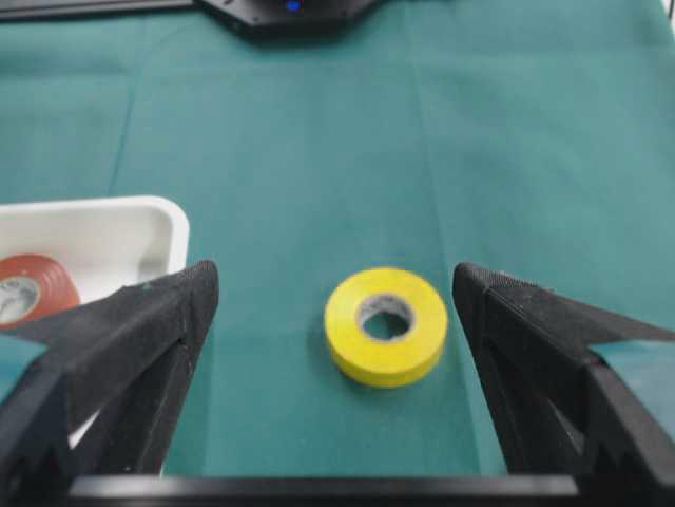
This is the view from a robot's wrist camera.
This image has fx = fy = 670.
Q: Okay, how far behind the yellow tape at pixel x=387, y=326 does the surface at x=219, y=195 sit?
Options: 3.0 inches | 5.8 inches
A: 3.0 inches
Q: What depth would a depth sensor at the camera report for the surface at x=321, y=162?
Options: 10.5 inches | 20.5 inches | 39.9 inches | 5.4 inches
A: 20.5 inches
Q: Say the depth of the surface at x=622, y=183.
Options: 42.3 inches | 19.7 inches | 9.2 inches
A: 19.7 inches
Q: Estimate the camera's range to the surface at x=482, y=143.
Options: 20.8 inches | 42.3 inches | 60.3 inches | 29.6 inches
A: 20.8 inches
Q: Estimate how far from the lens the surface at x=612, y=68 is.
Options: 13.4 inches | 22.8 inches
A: 22.8 inches
